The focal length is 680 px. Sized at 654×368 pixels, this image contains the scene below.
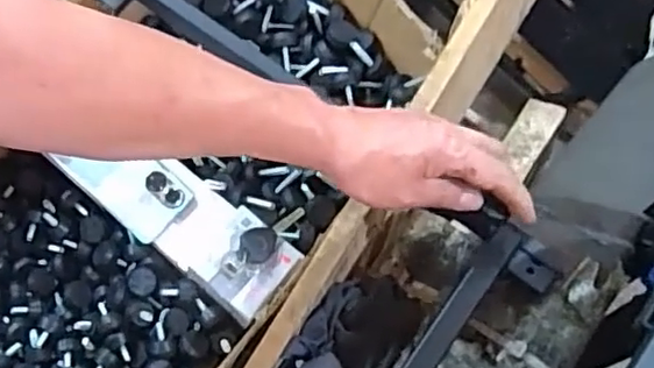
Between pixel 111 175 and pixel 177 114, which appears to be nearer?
pixel 177 114

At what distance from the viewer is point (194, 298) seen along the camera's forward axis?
0.662m

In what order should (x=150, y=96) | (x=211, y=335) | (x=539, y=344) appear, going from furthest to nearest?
(x=211, y=335), (x=539, y=344), (x=150, y=96)

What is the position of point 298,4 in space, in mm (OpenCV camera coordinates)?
(-36, -203, 793)

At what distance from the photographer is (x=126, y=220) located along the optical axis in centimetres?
67.7

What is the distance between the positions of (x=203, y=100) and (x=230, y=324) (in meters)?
0.300

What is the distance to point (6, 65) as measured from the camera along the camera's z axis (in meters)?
0.345

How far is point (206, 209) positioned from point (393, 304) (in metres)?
0.213

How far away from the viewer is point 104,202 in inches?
26.75

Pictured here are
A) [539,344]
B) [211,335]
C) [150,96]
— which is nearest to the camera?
[150,96]

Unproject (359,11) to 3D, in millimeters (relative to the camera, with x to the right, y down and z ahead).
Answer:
(30, -190, 785)

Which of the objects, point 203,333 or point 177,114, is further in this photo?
point 203,333

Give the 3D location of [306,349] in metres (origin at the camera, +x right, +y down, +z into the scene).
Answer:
(-0.019, 0.138, 0.568)

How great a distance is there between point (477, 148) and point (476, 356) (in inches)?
6.97

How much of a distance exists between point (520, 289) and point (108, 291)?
38.3cm

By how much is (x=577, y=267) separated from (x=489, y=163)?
14.6 cm

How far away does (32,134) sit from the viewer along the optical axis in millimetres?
383

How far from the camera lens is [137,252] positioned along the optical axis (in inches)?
26.56

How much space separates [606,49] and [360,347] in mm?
1062

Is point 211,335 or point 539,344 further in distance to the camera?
point 211,335

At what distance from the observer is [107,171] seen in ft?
2.274

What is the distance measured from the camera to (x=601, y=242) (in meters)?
0.626

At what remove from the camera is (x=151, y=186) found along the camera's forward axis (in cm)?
68.3
